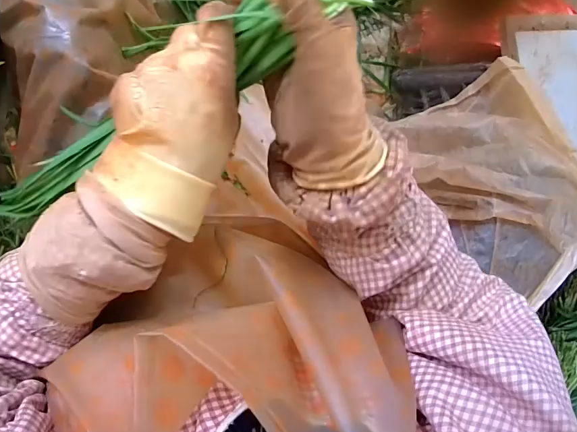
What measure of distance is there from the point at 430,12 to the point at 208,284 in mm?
691

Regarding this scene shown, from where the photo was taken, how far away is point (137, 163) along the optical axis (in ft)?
0.754

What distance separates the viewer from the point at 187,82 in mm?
222

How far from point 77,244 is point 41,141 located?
181 mm

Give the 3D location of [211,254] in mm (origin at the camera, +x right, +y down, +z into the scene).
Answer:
(-54, 27, 291)

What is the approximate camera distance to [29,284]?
0.738 feet

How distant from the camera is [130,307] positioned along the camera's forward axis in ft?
0.978

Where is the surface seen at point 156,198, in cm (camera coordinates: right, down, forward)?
(-7.7, -1.0, 23.3)

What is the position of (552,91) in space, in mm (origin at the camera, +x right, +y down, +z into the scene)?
(369, -138, 456)

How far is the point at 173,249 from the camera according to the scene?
30.3cm

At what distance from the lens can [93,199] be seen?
227mm

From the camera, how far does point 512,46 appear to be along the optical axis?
0.422 m

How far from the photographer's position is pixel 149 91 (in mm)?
223

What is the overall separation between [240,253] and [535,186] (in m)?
0.305

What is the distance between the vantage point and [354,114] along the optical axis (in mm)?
233
